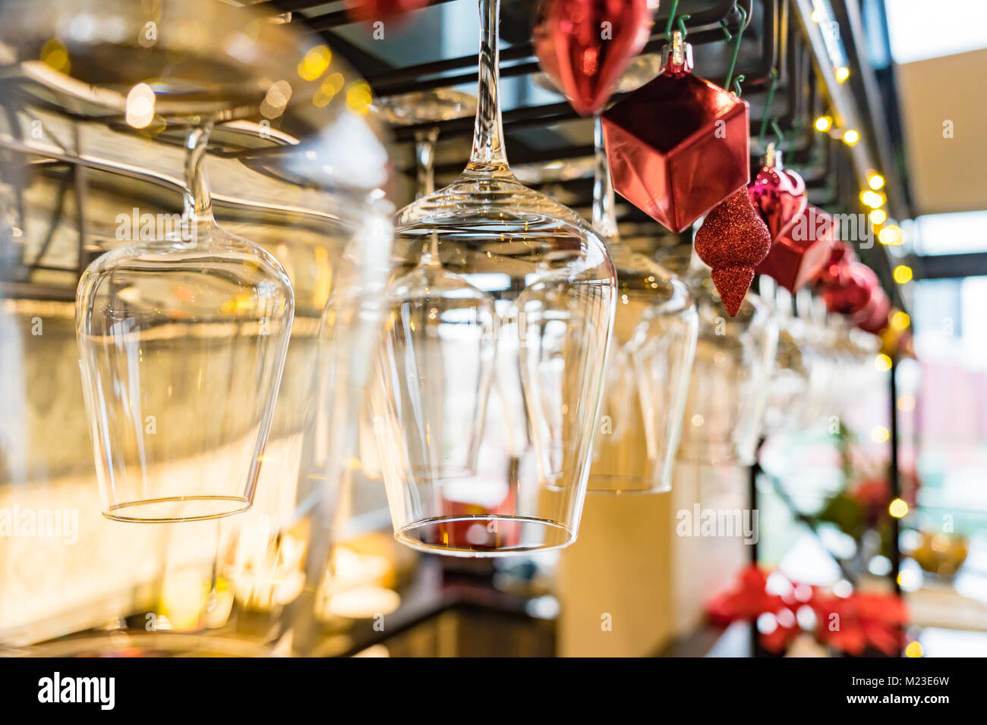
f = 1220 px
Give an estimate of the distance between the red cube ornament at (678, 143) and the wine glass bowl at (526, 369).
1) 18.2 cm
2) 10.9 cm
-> 2) 10.9 cm
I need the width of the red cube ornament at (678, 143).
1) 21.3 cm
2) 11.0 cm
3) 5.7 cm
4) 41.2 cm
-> 3) 5.7 cm
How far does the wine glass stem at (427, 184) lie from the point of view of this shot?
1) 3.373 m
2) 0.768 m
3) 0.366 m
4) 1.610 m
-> 2) 0.768 m
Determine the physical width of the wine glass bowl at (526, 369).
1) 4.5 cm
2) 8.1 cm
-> 2) 8.1 cm
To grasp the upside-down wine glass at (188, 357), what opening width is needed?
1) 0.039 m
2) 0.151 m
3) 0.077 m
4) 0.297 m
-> 3) 0.077 m
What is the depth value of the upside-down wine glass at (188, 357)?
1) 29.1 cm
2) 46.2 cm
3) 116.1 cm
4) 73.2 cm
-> 2) 46.2 cm
